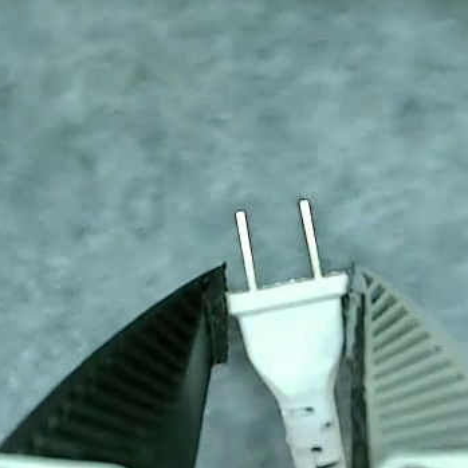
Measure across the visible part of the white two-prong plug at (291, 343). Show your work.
True size ≈ 1.8 cm
Edges: (245, 343), (342, 345)
Size in the image = sqrt((342 - 245)^2 + (345 - 343)^2) = 97 px
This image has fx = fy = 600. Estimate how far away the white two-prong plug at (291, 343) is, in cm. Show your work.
Depth = focal length * true size / size in the image = 600 * 1.8 / 97 = 11.1 cm
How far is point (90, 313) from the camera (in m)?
0.117
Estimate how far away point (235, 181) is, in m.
0.107
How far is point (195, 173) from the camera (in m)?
0.108
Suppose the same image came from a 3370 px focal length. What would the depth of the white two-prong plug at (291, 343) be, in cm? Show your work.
Depth = focal length * true size / size in the image = 3370 * 1.8 / 97 = 62.5 cm
